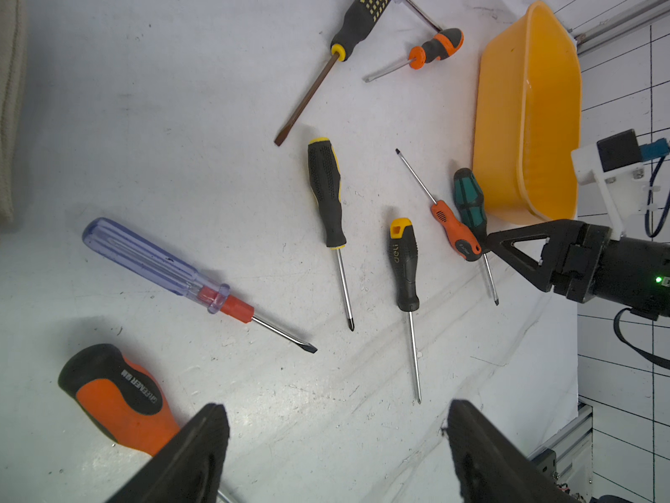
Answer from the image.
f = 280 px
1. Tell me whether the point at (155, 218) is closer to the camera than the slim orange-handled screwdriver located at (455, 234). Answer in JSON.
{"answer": true}
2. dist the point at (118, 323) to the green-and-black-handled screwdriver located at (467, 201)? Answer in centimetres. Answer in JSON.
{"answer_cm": 34.0}
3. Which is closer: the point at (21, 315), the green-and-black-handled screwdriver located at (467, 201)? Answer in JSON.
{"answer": "point at (21, 315)"}
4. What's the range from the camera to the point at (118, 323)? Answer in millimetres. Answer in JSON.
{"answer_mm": 164}
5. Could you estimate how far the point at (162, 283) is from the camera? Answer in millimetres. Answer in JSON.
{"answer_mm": 165}
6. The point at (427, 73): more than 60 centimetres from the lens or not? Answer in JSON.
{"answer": false}
